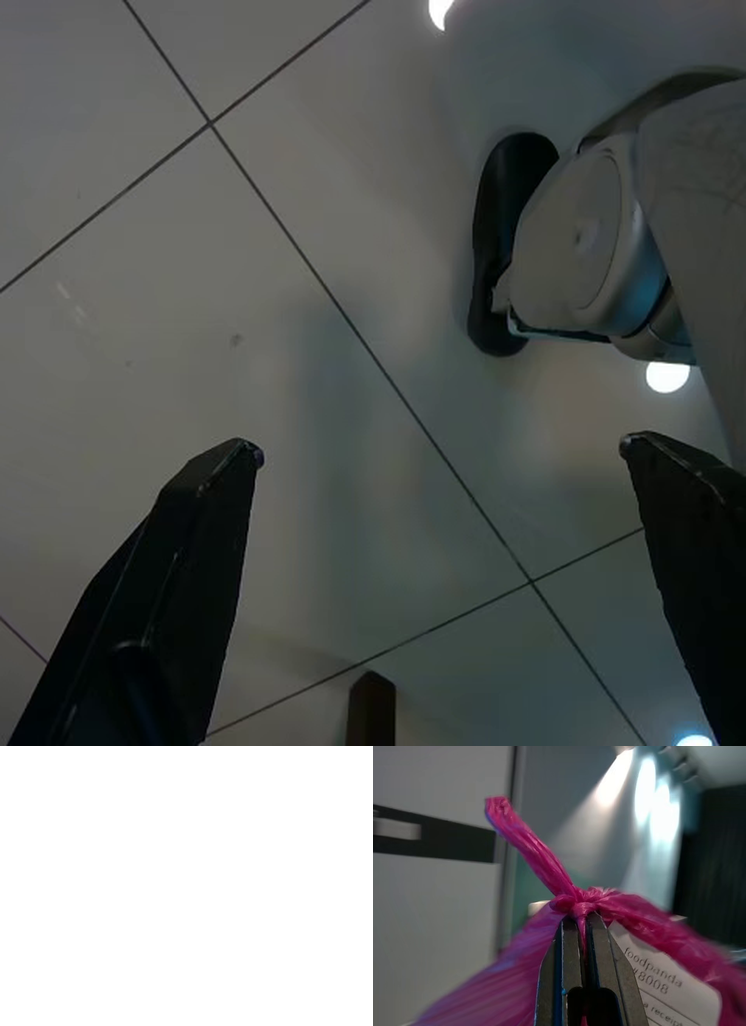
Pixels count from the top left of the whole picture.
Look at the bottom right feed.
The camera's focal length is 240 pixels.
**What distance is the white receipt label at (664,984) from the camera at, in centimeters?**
11 cm or so.

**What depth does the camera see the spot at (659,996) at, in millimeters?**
About 104 mm from the camera.

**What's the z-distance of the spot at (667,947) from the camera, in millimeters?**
116 mm from the camera.

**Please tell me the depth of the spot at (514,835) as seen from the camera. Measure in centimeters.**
Looks like 12 cm.

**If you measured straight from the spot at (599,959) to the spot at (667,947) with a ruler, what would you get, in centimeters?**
Roughly 6 cm.

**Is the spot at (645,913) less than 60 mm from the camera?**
No.

